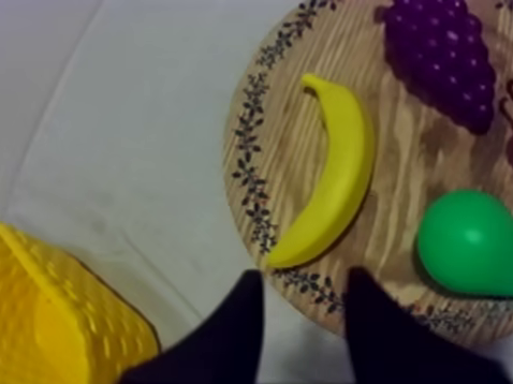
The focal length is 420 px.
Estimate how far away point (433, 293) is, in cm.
28.7
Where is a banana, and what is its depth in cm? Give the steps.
Position in the image: (333, 172)
Opposite edges: (309, 262), (344, 87)
Size in the image = sqrt((344 - 309)**2 + (262 - 87)**2) = 178 px
Real size ~ 13.6 cm
Distance = focal length * real size / size in the image = 420 * 13.6 / 178 = 32.1 cm
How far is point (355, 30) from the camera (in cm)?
34.7
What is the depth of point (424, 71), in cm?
28.8
